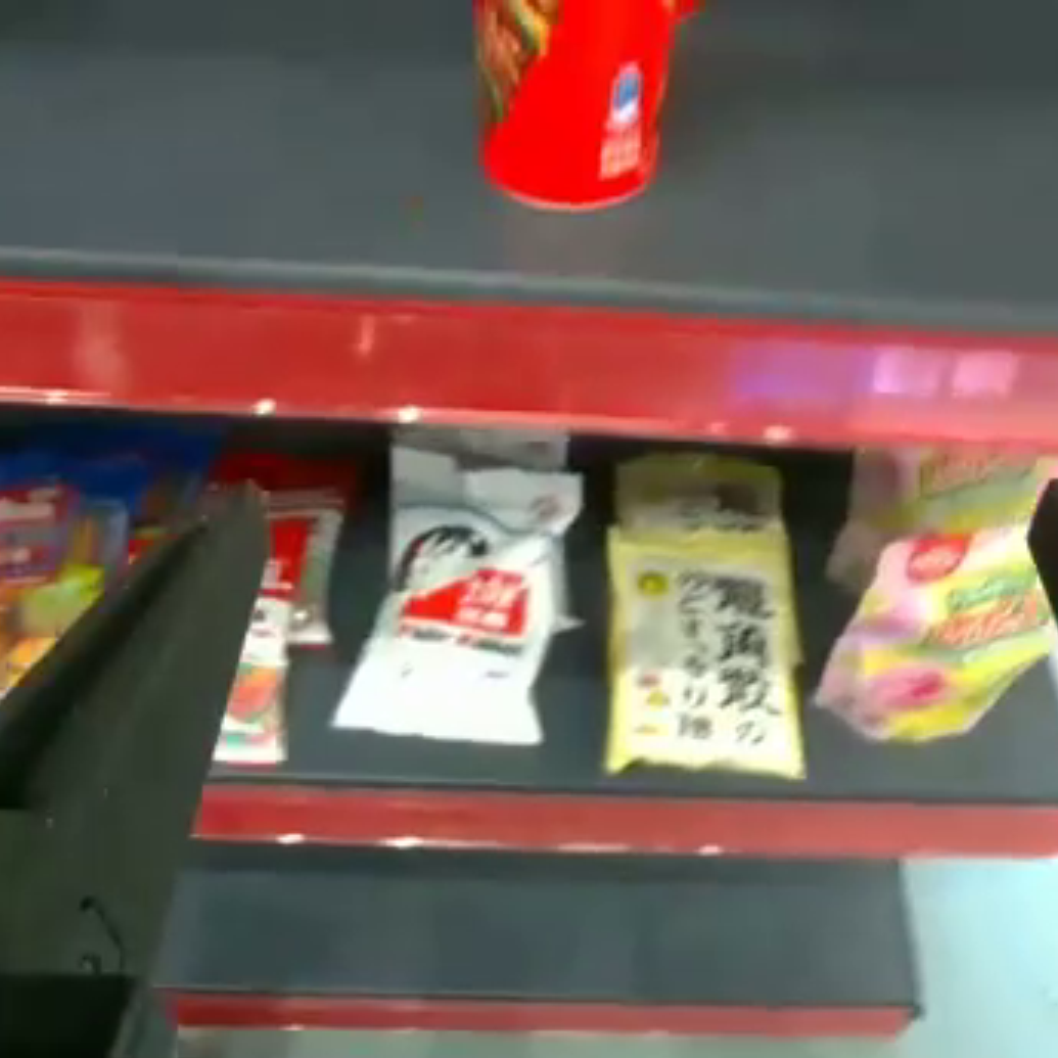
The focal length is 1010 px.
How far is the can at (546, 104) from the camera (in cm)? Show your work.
Physical size ~ 5.8 cm
Endpoints: (483, 104), (657, 104)
Apparent size = 657 - 483 = 174 px
Depth = focal length * physical size / apparent size = 1010 * 5.8 / 174 = 33.7 cm
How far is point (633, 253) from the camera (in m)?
0.339
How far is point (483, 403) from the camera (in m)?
0.337
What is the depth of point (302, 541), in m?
0.750
